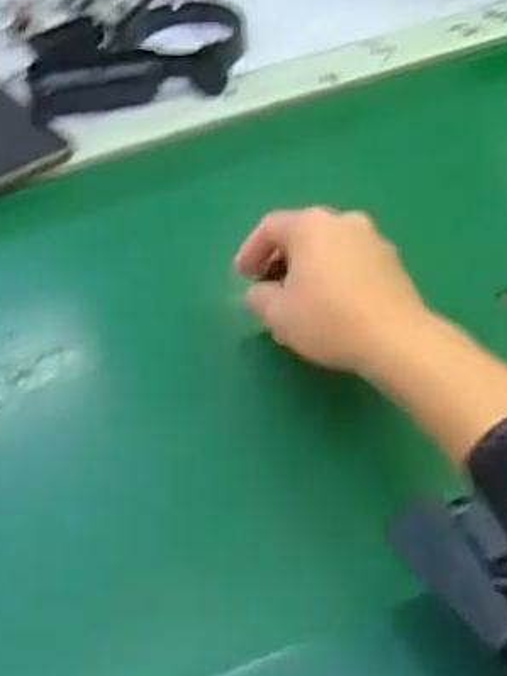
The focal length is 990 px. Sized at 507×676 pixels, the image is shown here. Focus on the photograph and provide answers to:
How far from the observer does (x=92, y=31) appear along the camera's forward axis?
0.81 meters

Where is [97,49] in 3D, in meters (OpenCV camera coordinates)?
(-0.130, -0.241, 0.798)

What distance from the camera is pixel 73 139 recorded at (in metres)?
0.73

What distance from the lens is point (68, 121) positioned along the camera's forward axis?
0.75 metres

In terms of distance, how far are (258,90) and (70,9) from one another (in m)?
0.22

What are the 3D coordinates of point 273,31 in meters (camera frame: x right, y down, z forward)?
(0.018, -0.265, 0.835)

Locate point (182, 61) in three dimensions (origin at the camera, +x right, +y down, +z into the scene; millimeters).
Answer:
(-58, -227, 793)

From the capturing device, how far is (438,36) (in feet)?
2.69

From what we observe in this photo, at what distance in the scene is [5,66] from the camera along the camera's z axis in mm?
820

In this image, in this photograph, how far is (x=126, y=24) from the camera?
82.4 centimetres

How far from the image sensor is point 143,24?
823mm

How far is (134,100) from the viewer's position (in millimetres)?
770

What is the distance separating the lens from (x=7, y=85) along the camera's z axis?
79.6 cm
